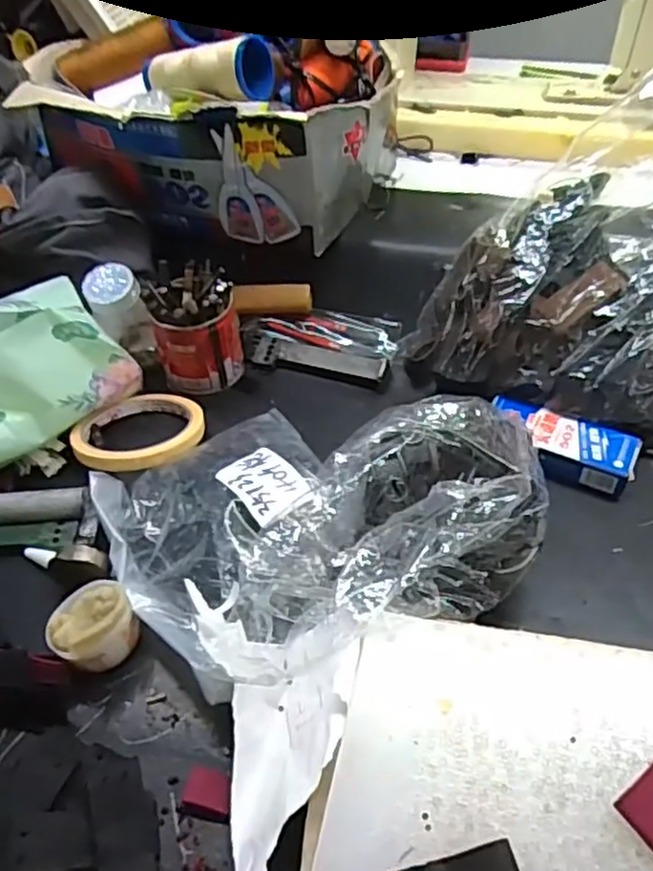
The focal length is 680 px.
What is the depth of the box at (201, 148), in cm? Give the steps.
Endpoints: (2, 106), (395, 148)
True size ≈ 33.3 cm
Apparent size = sqrt((395 - 2)^2 + (148 - 106)^2) = 395 px
Distance = focal length * true size / apparent size = 680 * 33.3 / 395 = 57.3 cm
